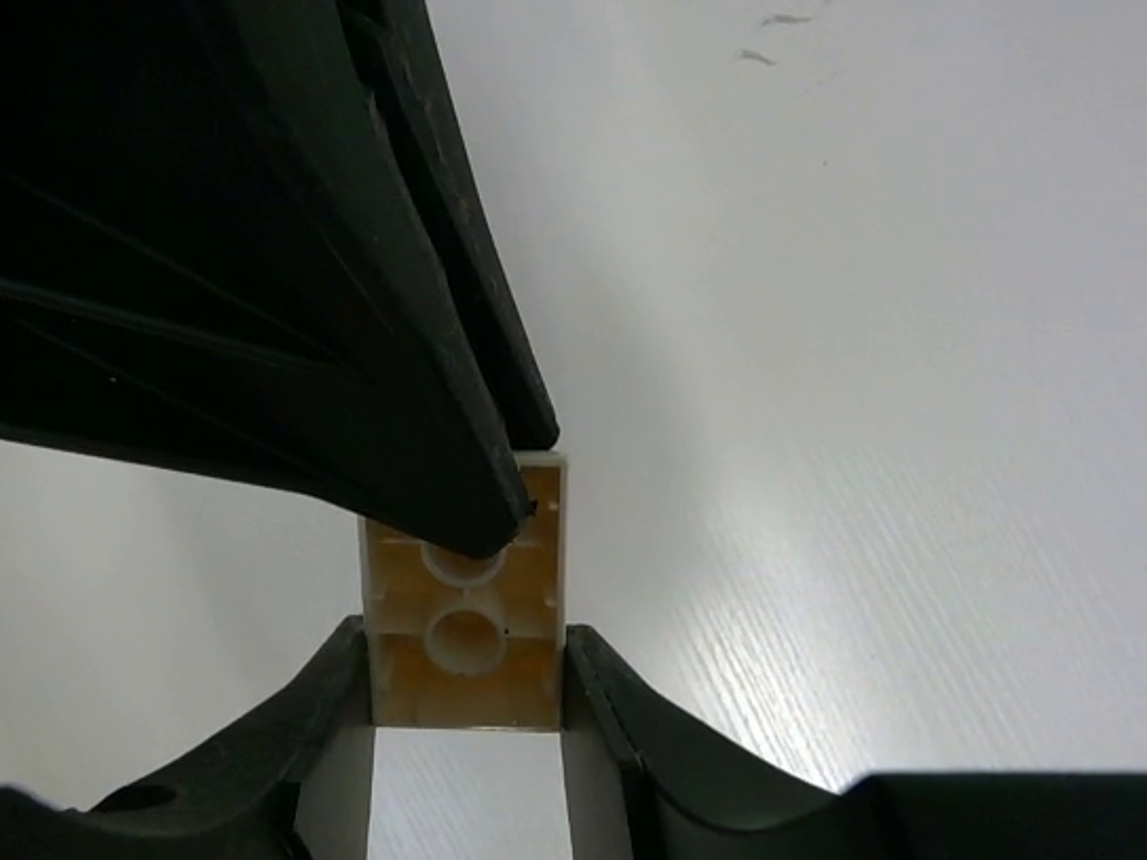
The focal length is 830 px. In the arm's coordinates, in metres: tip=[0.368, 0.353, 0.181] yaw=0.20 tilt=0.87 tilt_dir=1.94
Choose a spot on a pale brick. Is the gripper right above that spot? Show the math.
Pale brick: at (465, 601)
Where the gripper would land: (471, 638)
Gap right in the picture ~ 0.004 m
Gap up in the picture ~ 0.008 m
Picture right, in the arm's axes = (cos(yaw), sin(yaw)) = (cos(0.20), sin(0.20)) = (0.980, 0.199)
Picture up, in the arm's axes = (-sin(yaw), cos(yaw)) = (-0.199, 0.980)
Move = gap right * picture right + gap up * picture up = 0.004 * (0.980, 0.199) + 0.008 * (-0.199, 0.980) = (0.002, 0.009) m
Target = tip + move = (0.368, 0.353) + (0.002, 0.009) = (0.370, 0.362) m
Distance to move = sqrt(0.002**2 + 0.009**2) = 0.009 m
Lined up (within 0.02 m)? 0.009 < 0.02, so yes
